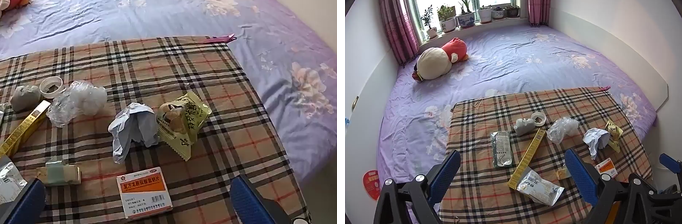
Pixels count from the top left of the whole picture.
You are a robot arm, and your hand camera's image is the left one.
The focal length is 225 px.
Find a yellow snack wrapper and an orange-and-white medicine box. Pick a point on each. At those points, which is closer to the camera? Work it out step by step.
Yellow snack wrapper: at (182, 121), depth ≈ 24.8 cm
Orange-and-white medicine box: at (146, 196), depth ≈ 22.3 cm
Compare the depths: 22.3 < 24.8
Closer to the camera: orange-and-white medicine box
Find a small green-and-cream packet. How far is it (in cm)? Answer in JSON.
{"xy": [63, 172], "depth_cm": 23.3}
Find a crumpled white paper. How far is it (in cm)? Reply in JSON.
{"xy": [135, 129], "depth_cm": 26.1}
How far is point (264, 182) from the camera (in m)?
0.240
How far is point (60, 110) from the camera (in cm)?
28.8
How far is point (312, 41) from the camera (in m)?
0.791
